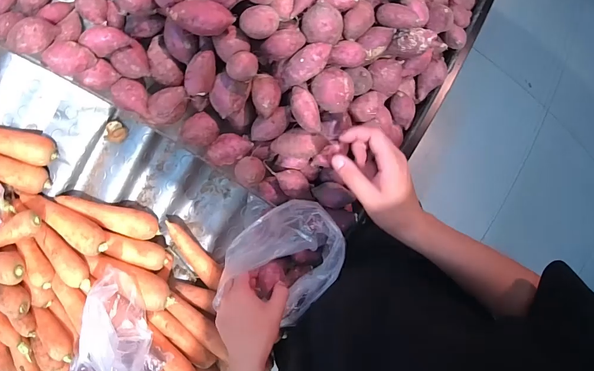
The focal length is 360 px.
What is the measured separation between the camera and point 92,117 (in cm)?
48.8

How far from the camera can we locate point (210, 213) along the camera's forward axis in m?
0.600

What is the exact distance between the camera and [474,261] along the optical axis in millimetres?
395

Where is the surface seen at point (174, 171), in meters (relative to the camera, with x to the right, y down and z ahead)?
(-0.197, -0.025, 0.566)

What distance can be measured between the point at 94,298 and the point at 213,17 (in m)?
0.390

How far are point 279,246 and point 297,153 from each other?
135 millimetres

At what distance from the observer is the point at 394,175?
16.14 inches

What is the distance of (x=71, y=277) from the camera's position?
17.89 inches

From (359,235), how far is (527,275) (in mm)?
276

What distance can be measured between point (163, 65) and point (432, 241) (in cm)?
42.0

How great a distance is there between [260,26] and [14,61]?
0.384 metres

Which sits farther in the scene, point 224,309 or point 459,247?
point 224,309

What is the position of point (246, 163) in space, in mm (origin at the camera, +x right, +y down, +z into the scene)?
(-74, -32, 536)

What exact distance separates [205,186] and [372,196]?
306mm

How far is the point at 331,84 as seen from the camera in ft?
1.573

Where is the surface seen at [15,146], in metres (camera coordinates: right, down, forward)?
(-0.410, -0.079, 0.423)

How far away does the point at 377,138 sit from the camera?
409 mm

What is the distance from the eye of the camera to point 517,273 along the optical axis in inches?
14.94

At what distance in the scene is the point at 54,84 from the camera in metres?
0.451
